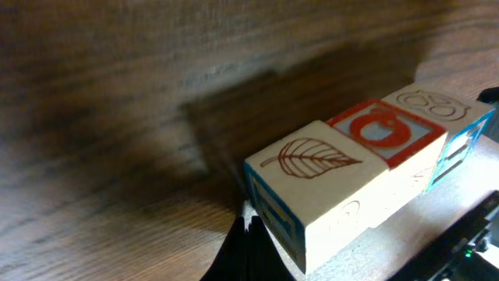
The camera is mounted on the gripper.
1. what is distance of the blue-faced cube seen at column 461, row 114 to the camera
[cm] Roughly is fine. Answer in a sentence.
The blue-faced cube seen at column 461, row 114 sits 9 cm from the camera.
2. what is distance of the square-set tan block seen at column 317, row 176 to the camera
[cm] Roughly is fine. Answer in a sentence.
The square-set tan block seen at column 317, row 176 sits 7 cm from the camera.
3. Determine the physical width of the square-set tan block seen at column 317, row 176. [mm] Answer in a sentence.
The width of the square-set tan block seen at column 317, row 176 is 40 mm.
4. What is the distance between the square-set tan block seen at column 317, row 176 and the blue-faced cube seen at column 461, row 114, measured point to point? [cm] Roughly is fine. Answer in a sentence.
The estimated distance from the blue-faced cube seen at column 461, row 114 to the square-set tan block seen at column 317, row 176 is 7 cm.
